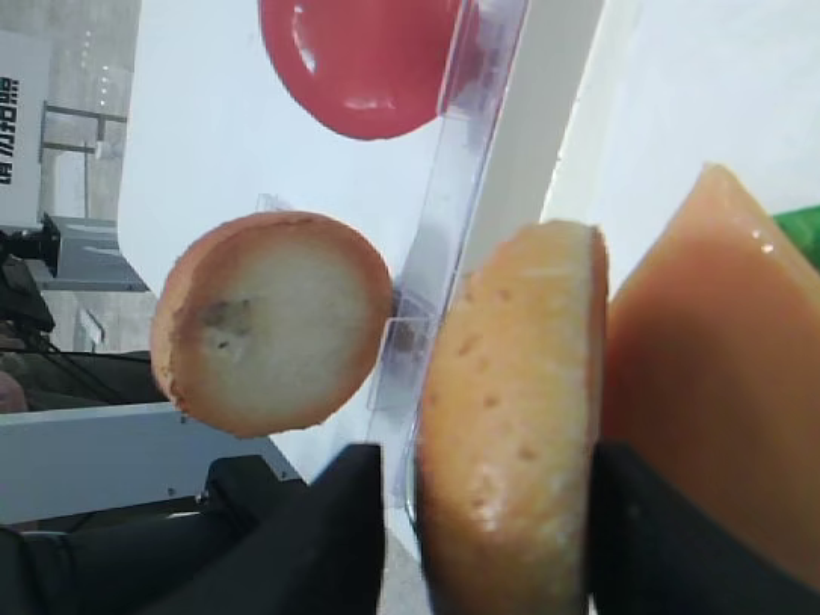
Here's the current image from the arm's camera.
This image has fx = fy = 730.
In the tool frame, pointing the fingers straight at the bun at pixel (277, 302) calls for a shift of 0.078m left and 0.021m down.
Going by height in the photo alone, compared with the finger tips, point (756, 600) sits lower.
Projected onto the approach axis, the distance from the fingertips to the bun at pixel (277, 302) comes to 0.159m.
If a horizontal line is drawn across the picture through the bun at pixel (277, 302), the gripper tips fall below it.
